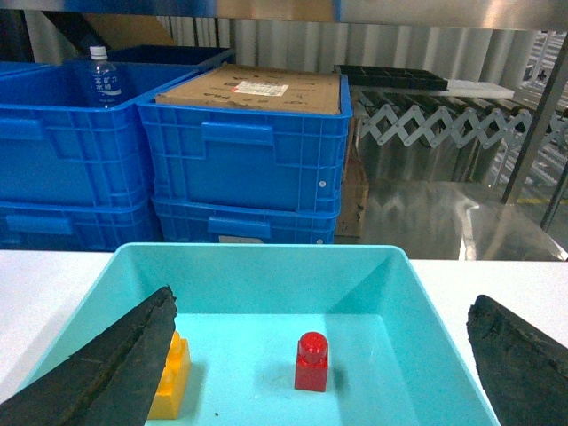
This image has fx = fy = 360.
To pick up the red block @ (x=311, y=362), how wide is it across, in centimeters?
~3.0 cm
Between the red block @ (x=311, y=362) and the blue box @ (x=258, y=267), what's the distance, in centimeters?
~12.2 cm
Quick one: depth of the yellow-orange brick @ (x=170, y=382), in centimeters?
~30.9 cm
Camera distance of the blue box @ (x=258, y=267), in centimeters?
~40.9 cm
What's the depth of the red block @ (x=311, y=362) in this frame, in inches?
~13.3 in
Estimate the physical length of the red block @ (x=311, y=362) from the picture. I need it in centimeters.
~5.9 cm
